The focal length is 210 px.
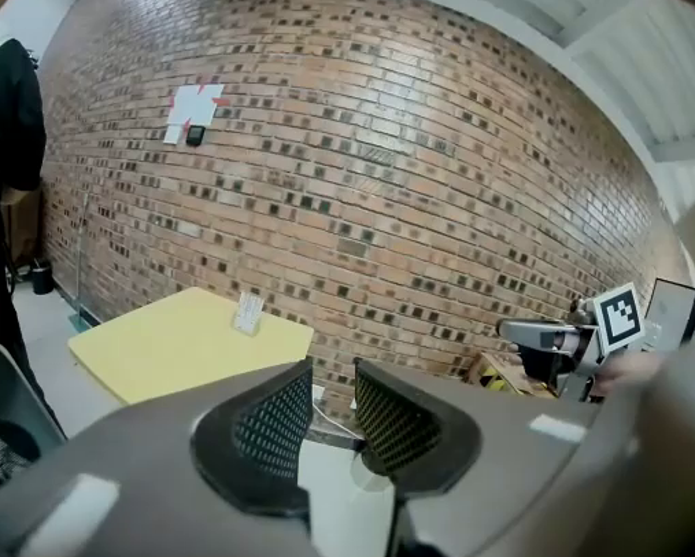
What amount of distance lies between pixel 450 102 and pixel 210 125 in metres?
1.028

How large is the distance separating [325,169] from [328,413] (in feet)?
3.853

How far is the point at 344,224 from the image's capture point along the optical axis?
76.7cm

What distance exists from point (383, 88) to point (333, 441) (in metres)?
1.742

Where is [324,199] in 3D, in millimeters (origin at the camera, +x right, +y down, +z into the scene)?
(-86, -299, 744)

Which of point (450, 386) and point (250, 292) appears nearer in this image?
point (450, 386)

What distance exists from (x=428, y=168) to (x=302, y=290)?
0.699 meters

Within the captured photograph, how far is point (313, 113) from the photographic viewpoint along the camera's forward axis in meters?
0.657

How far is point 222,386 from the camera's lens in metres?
0.073

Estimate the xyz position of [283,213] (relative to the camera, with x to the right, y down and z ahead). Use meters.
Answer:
(-0.250, -0.255, 0.755)

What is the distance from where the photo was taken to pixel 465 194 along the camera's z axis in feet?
2.421

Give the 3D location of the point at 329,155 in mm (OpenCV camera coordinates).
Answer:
(-62, -464, 702)

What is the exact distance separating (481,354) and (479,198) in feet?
2.311

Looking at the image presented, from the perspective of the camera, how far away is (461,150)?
0.695 metres

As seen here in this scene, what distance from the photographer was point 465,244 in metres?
0.786

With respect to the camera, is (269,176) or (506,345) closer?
(269,176)

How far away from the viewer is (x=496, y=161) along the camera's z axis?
703 millimetres

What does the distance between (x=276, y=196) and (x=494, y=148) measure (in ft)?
3.068

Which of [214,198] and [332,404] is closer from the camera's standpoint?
[214,198]

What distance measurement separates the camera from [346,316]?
85.9 cm

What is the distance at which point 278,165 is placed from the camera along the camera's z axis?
708 millimetres
